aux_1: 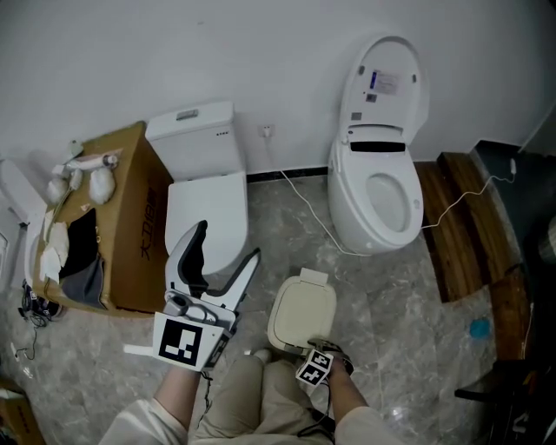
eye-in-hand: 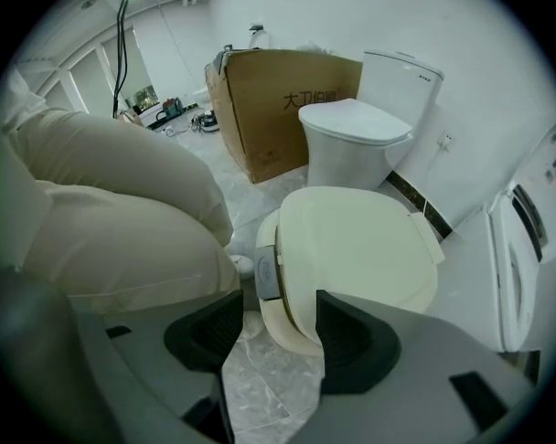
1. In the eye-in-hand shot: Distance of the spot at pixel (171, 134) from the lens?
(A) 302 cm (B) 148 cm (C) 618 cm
B
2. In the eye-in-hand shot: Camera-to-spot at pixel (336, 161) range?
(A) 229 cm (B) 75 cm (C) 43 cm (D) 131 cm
C
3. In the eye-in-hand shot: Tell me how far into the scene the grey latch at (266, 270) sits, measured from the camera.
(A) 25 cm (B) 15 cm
B
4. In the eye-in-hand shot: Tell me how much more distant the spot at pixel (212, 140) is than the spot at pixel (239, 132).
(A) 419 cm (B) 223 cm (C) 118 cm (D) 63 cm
D
